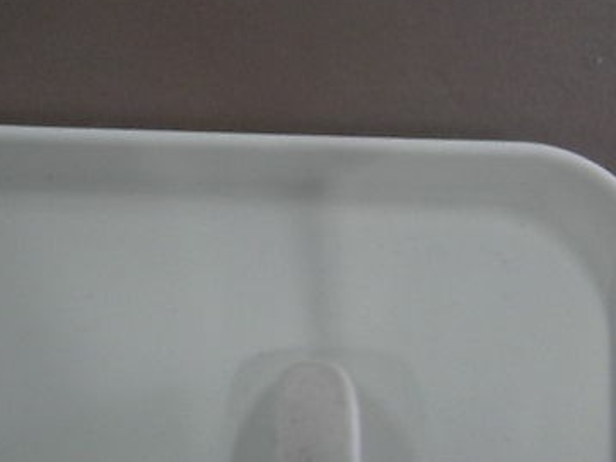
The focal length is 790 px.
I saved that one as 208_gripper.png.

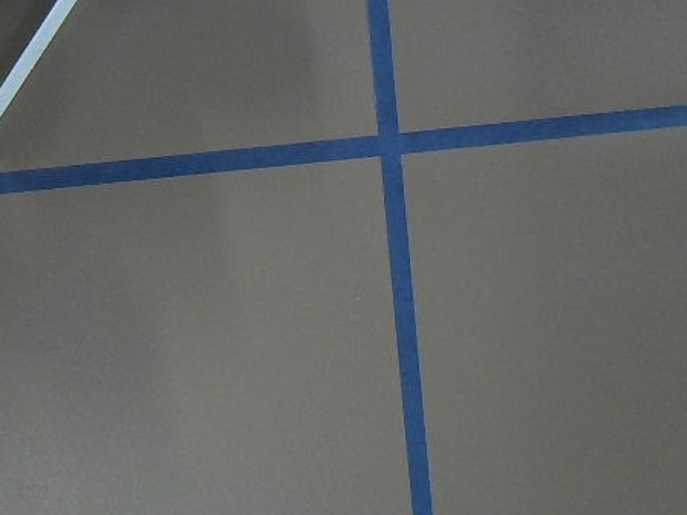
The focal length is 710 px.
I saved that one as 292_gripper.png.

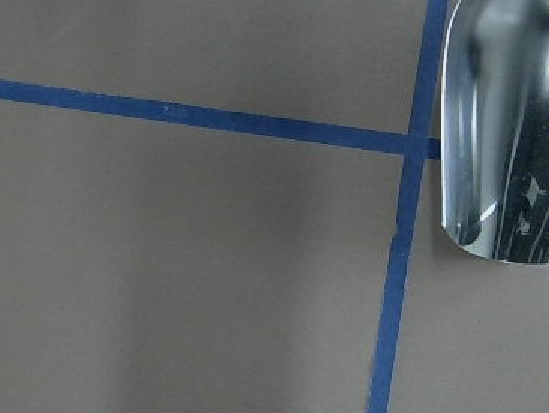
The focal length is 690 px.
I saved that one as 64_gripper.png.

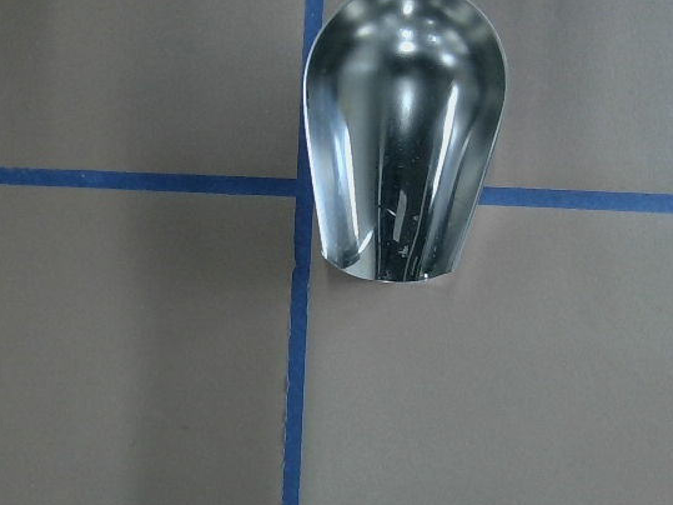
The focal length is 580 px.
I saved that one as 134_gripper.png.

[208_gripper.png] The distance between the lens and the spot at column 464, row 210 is 17.7 centimetres.
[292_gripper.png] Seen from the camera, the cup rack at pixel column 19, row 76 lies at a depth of 32.2 centimetres.
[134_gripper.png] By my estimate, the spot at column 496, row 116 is 27.5 centimetres from the camera.
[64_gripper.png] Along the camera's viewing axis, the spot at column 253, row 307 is 34.9 centimetres out.
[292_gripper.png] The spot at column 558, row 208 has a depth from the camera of 34.2 centimetres.
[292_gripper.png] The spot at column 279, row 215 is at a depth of 33.8 centimetres.
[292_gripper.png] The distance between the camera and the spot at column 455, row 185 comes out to 33.9 centimetres.
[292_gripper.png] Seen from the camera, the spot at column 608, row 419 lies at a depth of 35.2 centimetres.
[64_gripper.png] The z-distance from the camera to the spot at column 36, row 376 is 36.4 centimetres.
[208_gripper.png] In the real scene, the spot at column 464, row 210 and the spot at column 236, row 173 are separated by 5.1 centimetres, point to point.
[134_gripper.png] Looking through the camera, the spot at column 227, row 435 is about 33.3 centimetres away.
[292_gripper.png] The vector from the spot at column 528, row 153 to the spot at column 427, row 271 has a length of 7.3 centimetres.
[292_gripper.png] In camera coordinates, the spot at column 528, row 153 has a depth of 33.9 centimetres.
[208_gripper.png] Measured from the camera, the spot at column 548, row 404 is 17.4 centimetres away.
